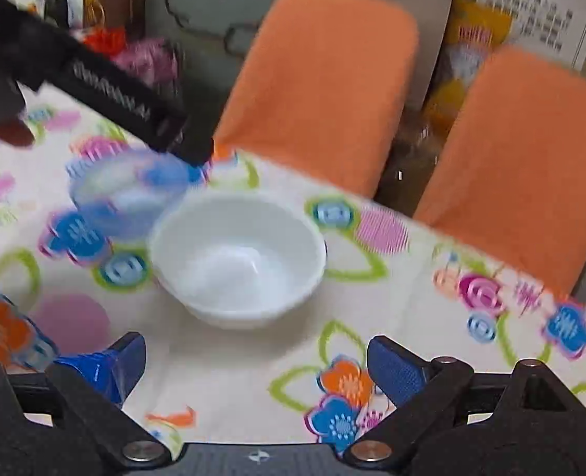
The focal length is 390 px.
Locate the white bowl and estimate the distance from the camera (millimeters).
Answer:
(238,257), 301 millimeters

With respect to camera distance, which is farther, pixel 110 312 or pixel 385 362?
pixel 110 312

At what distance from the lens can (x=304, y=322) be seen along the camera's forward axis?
272 millimetres

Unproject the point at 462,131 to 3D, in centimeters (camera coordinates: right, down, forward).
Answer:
(32.6, -20.2, 67.4)

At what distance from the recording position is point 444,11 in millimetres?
802

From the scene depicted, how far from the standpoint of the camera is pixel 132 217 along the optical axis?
314 mm

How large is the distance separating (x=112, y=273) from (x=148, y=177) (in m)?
0.12

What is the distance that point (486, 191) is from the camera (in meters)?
0.69

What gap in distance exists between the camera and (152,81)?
4.300ft

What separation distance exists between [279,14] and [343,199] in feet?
1.84

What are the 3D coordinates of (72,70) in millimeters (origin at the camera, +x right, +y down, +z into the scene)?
(-84, -66, 122)

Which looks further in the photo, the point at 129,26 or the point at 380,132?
the point at 129,26

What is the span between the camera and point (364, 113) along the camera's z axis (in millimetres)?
704

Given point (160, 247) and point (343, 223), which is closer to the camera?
point (160, 247)

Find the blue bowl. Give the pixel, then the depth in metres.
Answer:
[126,195], 0.331 metres

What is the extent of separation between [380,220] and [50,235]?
0.994 ft

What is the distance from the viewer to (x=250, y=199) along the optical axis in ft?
0.95

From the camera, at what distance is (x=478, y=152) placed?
0.68 meters

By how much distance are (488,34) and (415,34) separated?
0.43 meters
